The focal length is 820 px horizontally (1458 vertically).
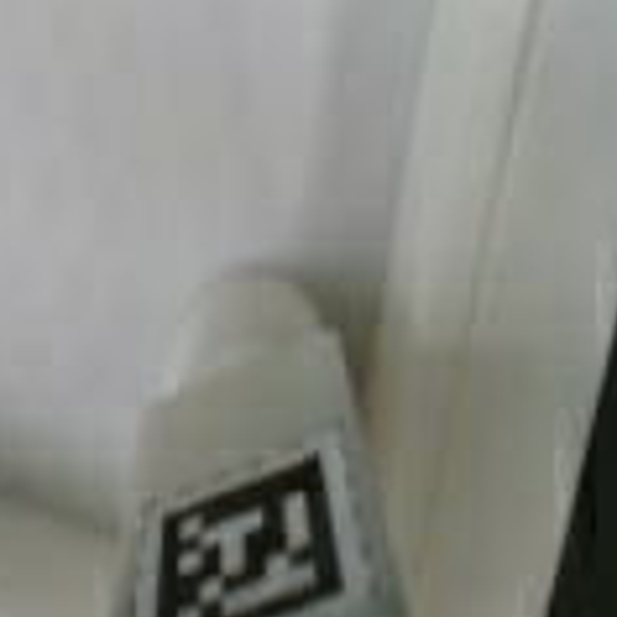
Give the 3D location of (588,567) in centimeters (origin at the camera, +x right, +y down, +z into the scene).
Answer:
(5.4, 2.9, 16.7)

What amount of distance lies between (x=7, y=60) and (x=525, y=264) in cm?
8.6

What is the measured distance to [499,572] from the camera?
135 mm

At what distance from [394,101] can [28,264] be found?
0.218 ft

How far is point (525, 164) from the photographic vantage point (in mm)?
125

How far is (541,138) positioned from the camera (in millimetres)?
124

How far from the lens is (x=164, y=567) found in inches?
3.66

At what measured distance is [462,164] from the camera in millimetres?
124

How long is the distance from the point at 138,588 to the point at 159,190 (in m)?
0.062

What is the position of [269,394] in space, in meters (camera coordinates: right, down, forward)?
(-0.005, 0.007, 0.114)

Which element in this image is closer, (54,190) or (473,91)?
(473,91)

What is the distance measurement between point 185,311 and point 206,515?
0.175 ft

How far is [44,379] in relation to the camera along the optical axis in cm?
14.7

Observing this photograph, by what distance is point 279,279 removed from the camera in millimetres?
148

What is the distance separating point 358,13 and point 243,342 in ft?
0.122

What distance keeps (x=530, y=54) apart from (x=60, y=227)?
79 millimetres

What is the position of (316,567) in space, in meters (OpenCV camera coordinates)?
(0.001, 0.015, 0.086)

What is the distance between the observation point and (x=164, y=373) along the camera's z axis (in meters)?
0.150

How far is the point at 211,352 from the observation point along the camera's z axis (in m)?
0.139

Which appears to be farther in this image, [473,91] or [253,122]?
[253,122]
